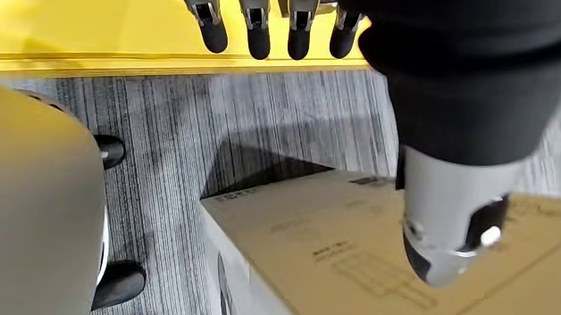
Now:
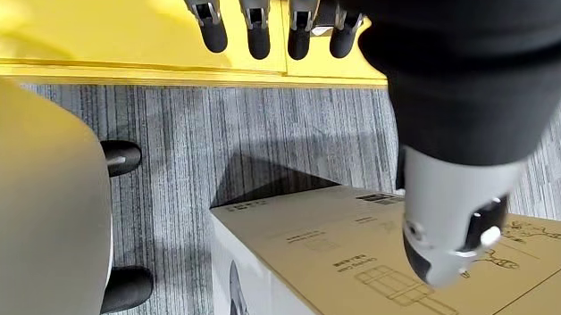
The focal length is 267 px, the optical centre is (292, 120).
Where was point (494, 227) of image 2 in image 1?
on the gripper
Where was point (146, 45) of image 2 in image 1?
[108, 32]
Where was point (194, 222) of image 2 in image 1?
[184, 214]
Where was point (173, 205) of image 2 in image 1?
[162, 198]
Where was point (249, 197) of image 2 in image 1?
[240, 186]
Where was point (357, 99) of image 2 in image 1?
[350, 81]
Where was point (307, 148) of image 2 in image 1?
[299, 134]
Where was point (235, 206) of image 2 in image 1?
[225, 196]
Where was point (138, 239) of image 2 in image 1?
[127, 234]
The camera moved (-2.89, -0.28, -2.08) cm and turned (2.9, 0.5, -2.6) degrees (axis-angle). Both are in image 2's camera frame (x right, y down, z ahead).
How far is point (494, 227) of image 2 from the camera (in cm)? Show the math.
Match in image 1: it moves with the camera, so can't triangulate
Depth: about 5.3 cm
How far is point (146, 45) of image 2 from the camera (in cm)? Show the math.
Match in image 1: (108, 32)
Lens distortion: small
Without the rotation = (108, 32) rotated by (-2.9, -0.5, 2.6) degrees = (111, 38)
Parallax in x = 111 - 146 = -35 px
Pixels from centre = 111 - 292 = -181 px
Depth = (focal length * move right - pixels from centre * move ahead) / parallax = (267 * (-2.89) - (-181) * (-2.08)) / (-35) = (-771.63 - 376.48) / (-35) = -1148.11 / (-35) = 32.8 cm
